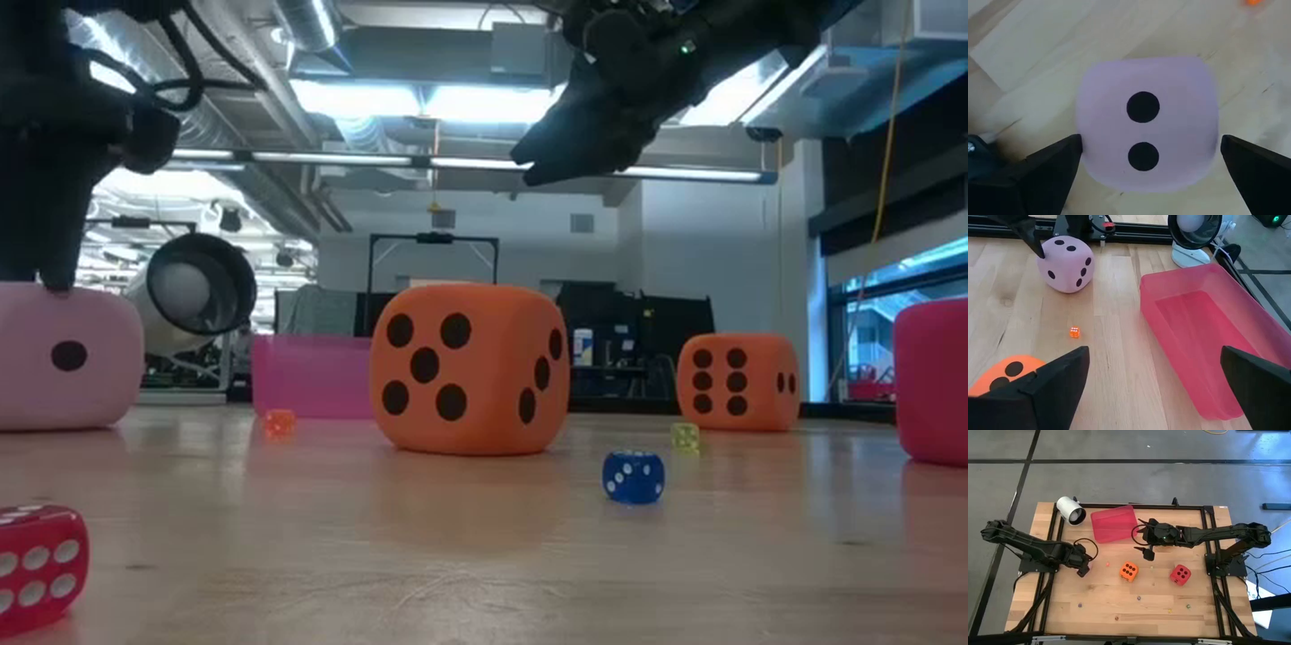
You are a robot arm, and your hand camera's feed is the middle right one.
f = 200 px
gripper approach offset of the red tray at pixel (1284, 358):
18.6 centimetres
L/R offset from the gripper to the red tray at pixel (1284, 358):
right 23.3 centimetres
